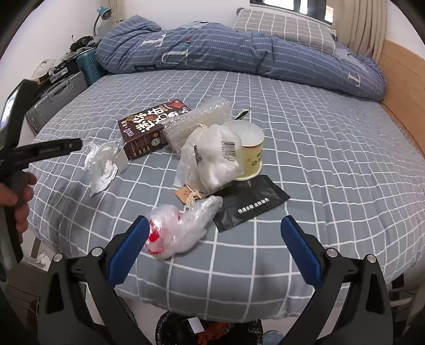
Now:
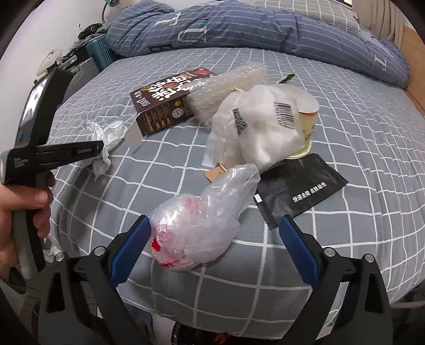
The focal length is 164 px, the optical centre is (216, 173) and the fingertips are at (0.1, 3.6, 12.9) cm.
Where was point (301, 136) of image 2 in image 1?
[241, 165]
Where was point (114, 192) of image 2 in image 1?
[107, 204]
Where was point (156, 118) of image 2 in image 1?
[139, 146]
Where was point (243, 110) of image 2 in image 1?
[200, 147]
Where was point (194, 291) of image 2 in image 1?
[166, 276]
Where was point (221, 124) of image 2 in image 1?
[187, 154]
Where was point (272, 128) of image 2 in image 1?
[219, 160]
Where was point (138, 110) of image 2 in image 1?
[125, 139]
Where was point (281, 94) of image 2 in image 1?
[229, 134]
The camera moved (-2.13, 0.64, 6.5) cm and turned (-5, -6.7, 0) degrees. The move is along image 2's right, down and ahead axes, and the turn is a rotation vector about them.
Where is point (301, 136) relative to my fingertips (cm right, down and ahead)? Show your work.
In image 1: (241, 165)
Lens distortion: too large to triangulate
Estimated depth: about 12.9 cm
Right of the camera: about 7.5 cm
Down from the camera: about -3.3 cm
From the fingertips = (right, down, depth) - fingertips = (7.5, -3.3, 12.9) - (0.1, 3.6, 12.9) = (7.4, -6.9, 0.0) cm
Between the fingers? no
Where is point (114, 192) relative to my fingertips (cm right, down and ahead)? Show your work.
In image 1: (107, 204)
Lens distortion: too large to triangulate
Estimated depth: about 17.4 cm
Right of the camera: about -12.6 cm
Down from the camera: about 2.4 cm
From the fingertips = (right, down, depth) - fingertips = (-12.6, 2.4, 17.4) - (0.1, 3.6, 12.9) = (-12.7, -1.2, 4.5) cm
Between the fingers? no
